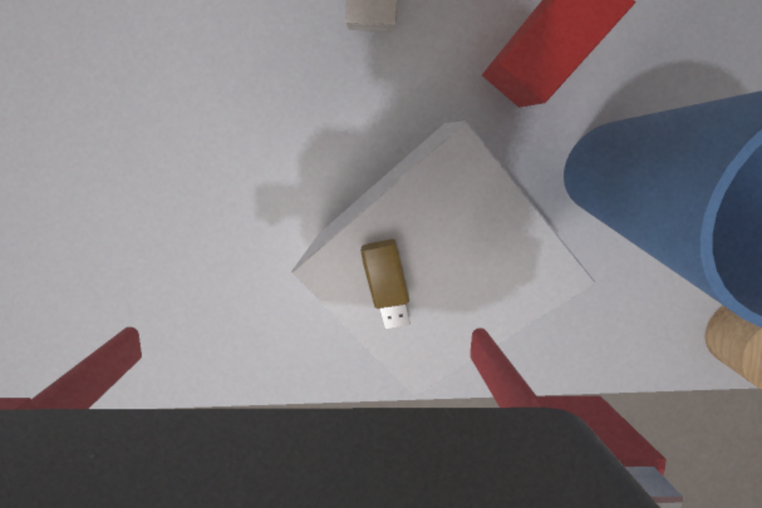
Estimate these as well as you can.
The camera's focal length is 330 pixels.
**Advance the TCP 20 mm along its approach direction: would it remain short of the box at <446, 257>? Reply YES or NO.**
YES.

**Tell me whether the plug is left or right of the end effector. Answer in a sentence.**
To center on the plug, the arm must translate right.

**How far must the arm move sideways so the gripper is aligned with the block at <559, 35>? Roughly is fine. Answer in a sentence.**
To line the gripper up with the block at <559, 35>, it needs to move 103 mm to the right.

**What three-part shift, in the hand's frame, reaches the cup? Roughly is fine. Answer in a sentence.**
Reaching the cup means the fingers travel 115 mm to the right, 48 mm up and 1 mm forward.

**How much should the claw move across and up or down to aim at the box at <446, 257>? Roughly is fine. Answer in a sentence.**
To aim the arm at the box at <446, 257>, jog it 56 mm to the right and 15 mm up.

